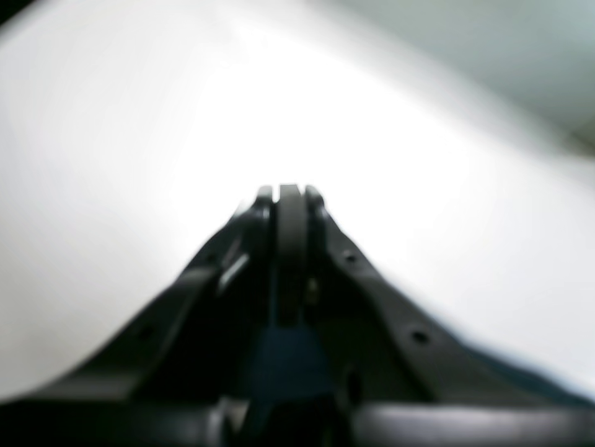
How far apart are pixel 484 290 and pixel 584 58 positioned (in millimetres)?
462

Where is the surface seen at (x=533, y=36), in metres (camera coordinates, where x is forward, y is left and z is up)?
(0.561, -0.381, 0.303)

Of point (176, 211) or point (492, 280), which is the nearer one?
point (176, 211)

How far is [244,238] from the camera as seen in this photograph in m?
0.094

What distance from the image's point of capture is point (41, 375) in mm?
217

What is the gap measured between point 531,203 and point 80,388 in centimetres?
62.3

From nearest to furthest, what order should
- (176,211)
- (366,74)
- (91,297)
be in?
(91,297)
(176,211)
(366,74)

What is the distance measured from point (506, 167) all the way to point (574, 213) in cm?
13.3

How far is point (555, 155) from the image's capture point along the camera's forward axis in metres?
0.633

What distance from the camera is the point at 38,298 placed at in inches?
9.35

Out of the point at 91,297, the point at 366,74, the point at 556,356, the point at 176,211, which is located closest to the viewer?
the point at 91,297

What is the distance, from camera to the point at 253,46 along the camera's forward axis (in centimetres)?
46.8

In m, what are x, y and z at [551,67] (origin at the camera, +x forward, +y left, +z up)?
(0.591, -0.431, 0.265)

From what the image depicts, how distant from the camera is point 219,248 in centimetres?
8.8

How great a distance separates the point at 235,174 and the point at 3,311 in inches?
8.71

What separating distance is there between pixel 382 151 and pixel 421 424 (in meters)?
0.444

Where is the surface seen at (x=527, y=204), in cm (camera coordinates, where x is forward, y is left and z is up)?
(52.5, -34.7, 2.9)

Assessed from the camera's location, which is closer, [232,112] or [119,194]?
[119,194]

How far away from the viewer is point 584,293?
468mm

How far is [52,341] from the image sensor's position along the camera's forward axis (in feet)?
0.747

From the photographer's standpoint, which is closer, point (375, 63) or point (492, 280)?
point (492, 280)

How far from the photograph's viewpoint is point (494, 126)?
0.605 m

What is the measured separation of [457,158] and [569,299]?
23.6 centimetres
